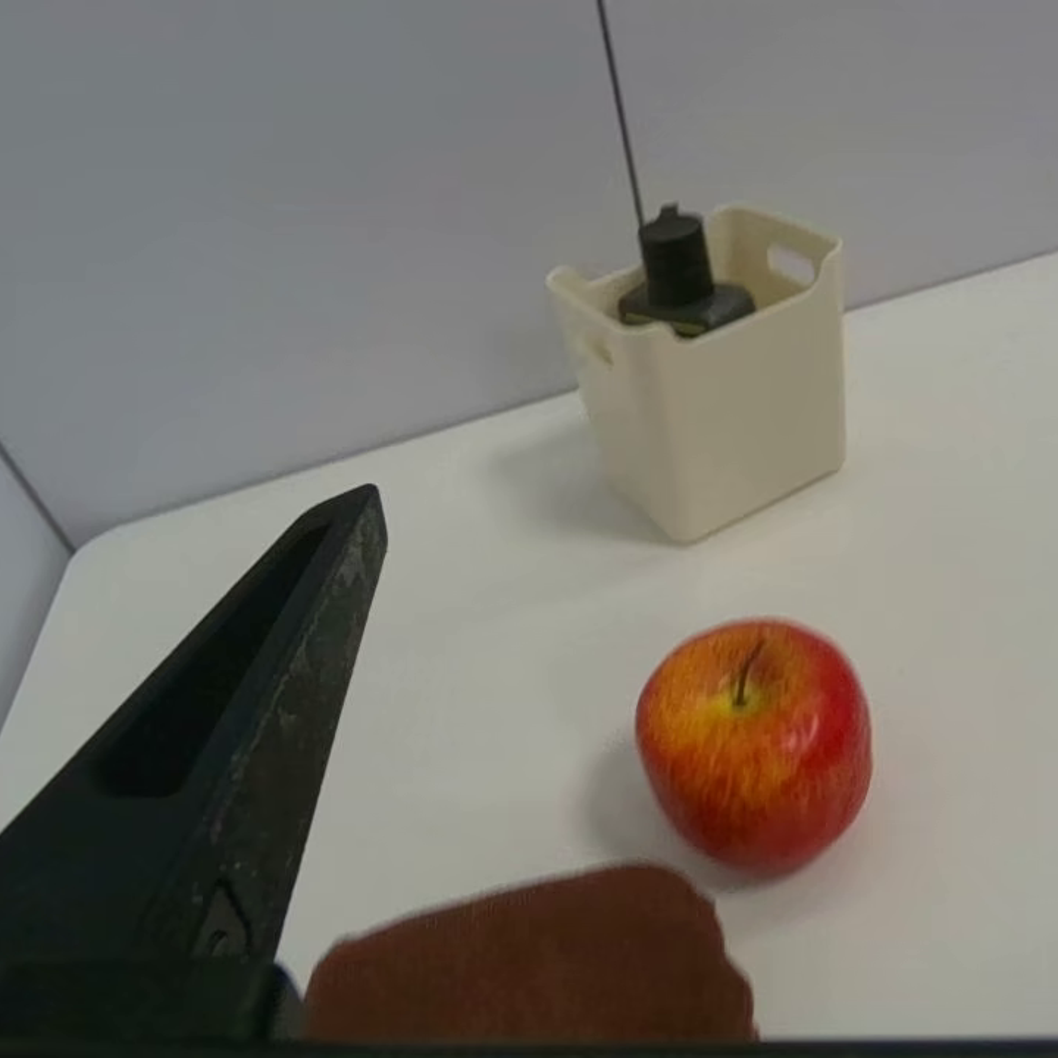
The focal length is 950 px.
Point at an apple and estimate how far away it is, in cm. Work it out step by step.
Pixel: (753, 744)
Edge pixels: (706, 632), (814, 857)
Size in pixels = √((814 - 706)² + (857 - 632)²) = 250 px
Real size ≈ 8.1 cm
Depth = focal length × real size / size in pixels = 950 × 8.1 / 250 = 30.8 cm
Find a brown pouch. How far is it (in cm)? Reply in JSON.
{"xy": [534, 963], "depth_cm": 24.6}
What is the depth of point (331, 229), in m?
0.534
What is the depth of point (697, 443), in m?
0.438
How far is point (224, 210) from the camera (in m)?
0.513
